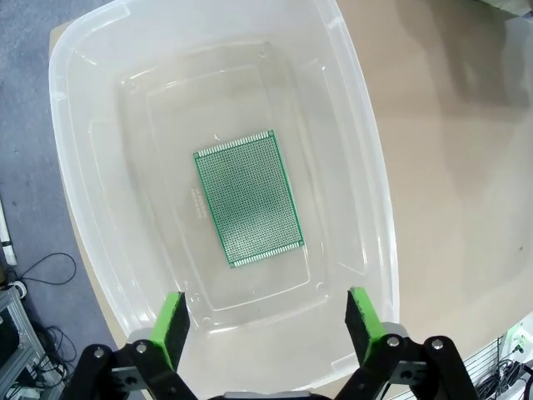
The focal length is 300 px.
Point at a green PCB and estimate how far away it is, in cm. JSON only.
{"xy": [245, 182], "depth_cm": 28.7}
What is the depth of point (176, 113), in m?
0.266
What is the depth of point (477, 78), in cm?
31.1
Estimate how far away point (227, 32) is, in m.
0.251
